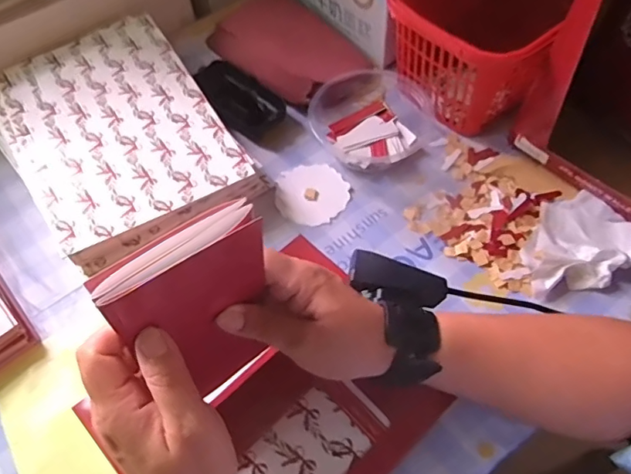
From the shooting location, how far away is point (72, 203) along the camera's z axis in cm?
43.1

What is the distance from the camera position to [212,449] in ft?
0.845

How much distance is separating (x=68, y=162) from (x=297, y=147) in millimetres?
217

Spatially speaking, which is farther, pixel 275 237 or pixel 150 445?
pixel 275 237

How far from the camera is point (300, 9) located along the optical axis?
610mm

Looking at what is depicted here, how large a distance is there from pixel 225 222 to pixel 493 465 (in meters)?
0.266

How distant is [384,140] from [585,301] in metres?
0.228

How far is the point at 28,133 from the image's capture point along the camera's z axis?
0.481 meters

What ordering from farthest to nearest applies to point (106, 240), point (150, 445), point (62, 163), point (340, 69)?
point (340, 69) > point (62, 163) > point (106, 240) > point (150, 445)

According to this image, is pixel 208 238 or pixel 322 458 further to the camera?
pixel 322 458

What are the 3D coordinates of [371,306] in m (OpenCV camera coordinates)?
(0.035, 0.044, 0.321)

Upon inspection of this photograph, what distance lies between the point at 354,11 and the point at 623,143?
0.989ft

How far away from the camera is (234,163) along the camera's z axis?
0.456 m

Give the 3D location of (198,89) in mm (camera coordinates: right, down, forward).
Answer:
(-115, -143, 505)

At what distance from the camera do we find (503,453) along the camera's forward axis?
1.197 feet

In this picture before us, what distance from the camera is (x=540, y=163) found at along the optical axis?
501mm

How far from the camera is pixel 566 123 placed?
527 millimetres

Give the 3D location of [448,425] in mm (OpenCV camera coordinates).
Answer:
(97, 138, 368)

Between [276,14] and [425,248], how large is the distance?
333 millimetres

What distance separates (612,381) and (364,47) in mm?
423

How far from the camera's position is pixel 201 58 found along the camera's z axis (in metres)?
0.607

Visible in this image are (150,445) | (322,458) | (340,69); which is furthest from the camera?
(340,69)

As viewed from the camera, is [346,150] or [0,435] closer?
[0,435]
